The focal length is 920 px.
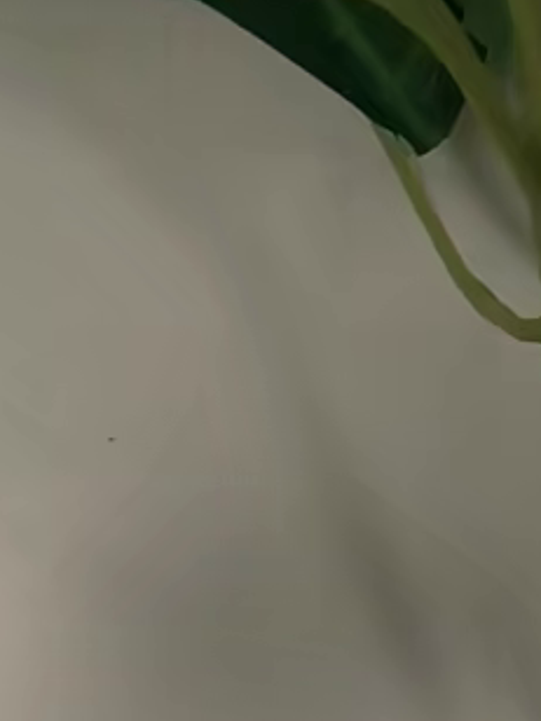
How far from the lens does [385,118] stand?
4.19 inches

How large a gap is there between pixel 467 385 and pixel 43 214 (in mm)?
54

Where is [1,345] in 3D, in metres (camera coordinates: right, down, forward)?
(-0.031, -0.001, 0.110)

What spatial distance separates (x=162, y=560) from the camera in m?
0.109

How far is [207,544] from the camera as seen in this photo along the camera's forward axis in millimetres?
109

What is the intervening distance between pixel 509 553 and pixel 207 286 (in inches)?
1.92

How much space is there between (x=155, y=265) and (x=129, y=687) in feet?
0.167

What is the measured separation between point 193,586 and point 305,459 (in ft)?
0.067

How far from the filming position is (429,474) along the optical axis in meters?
0.110

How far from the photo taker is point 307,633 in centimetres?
10.9

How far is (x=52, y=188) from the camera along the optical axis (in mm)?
110

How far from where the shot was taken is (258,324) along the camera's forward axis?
0.110 meters

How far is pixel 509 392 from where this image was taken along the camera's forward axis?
0.111m

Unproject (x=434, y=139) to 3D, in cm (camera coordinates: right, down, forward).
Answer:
(1.9, -2.5, 10.8)
